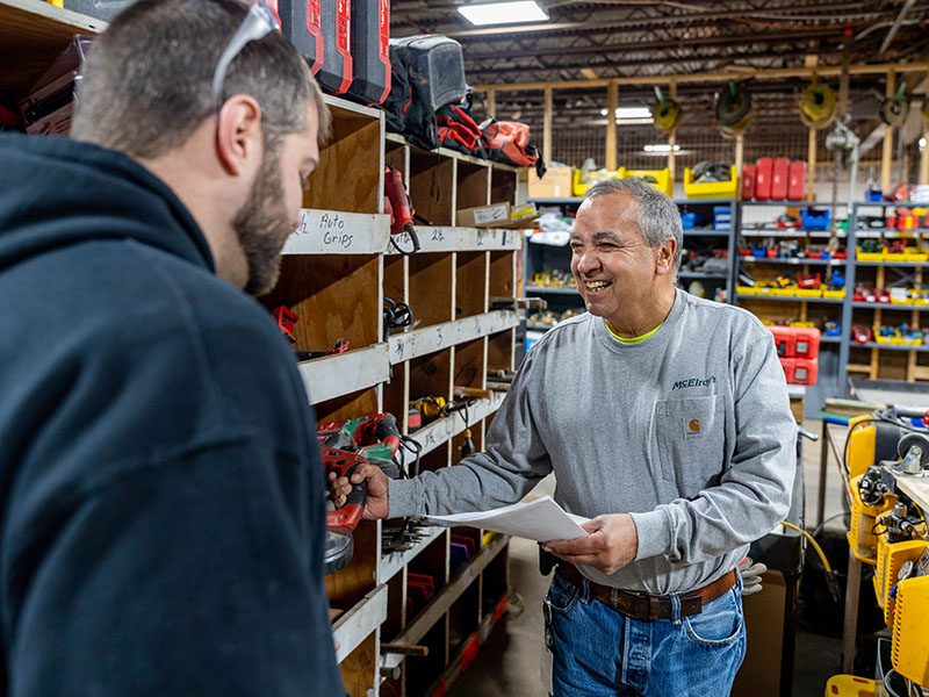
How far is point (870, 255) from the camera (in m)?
7.95
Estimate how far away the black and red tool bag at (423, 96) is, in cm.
230.1
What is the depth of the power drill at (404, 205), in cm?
216.4
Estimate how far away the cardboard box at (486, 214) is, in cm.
287.5
